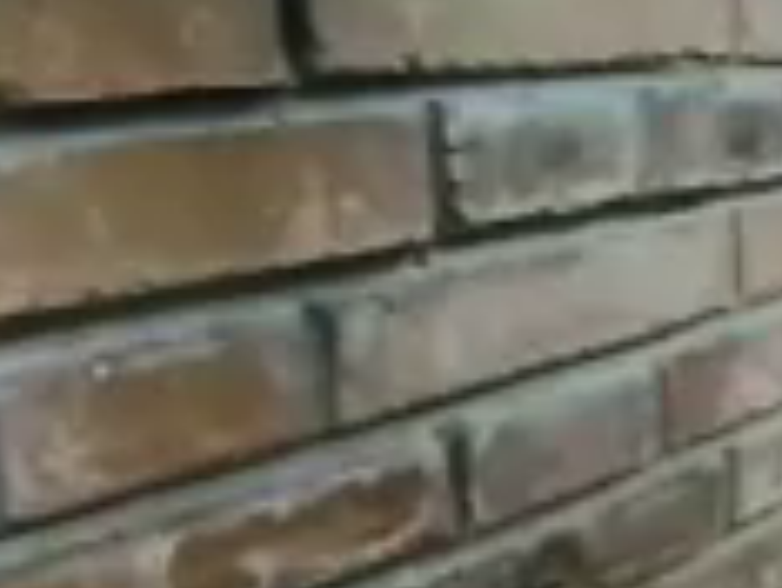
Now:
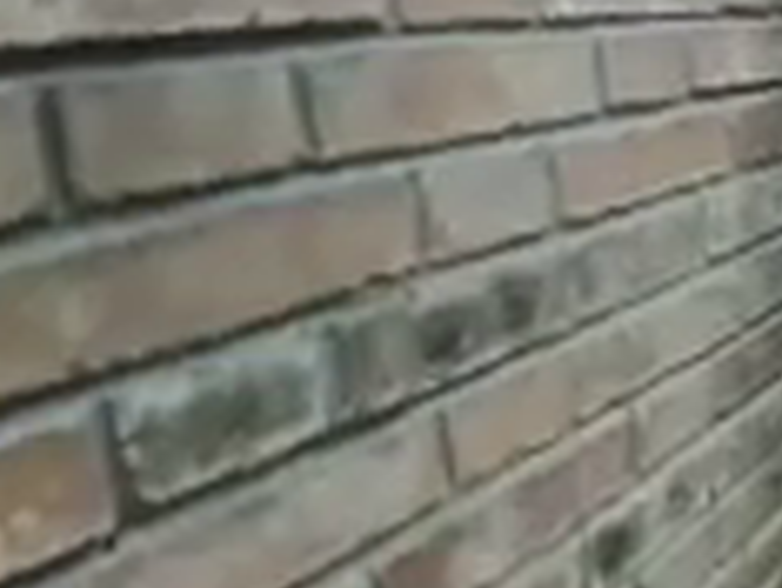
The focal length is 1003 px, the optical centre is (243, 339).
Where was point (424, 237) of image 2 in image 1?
[735, 26]
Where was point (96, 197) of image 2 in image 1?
out of view
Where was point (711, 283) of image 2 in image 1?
out of view
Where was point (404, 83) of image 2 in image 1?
out of view
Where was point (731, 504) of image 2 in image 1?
out of view
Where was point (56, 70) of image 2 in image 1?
out of view
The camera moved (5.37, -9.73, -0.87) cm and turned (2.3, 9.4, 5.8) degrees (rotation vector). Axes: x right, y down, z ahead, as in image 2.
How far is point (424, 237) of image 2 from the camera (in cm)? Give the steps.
Match in image 1: (735, 26)
Lens distortion: too large to triangulate
Depth by eye ≈ 47.7 cm
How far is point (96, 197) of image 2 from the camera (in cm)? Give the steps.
Match in image 1: out of view, so can't triangulate
Depth by eye ≈ 36.1 cm
